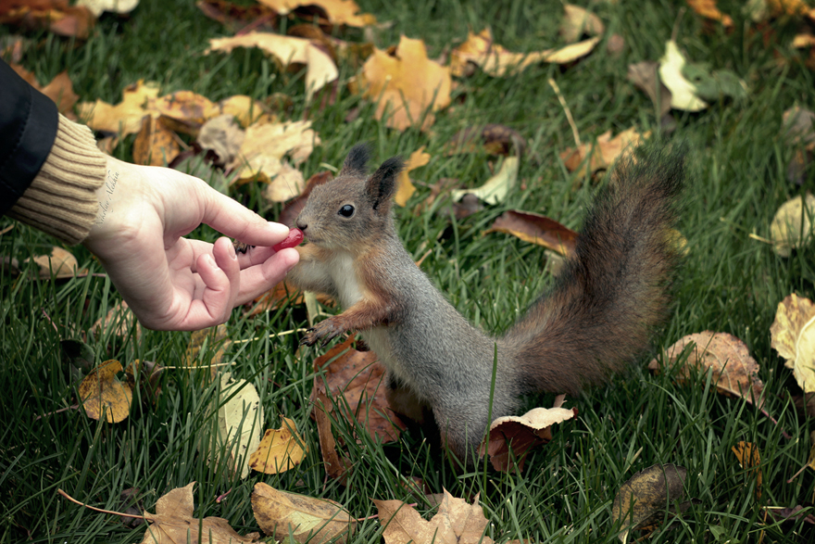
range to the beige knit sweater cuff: 57cm
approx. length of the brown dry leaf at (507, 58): 14cm
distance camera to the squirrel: 70cm
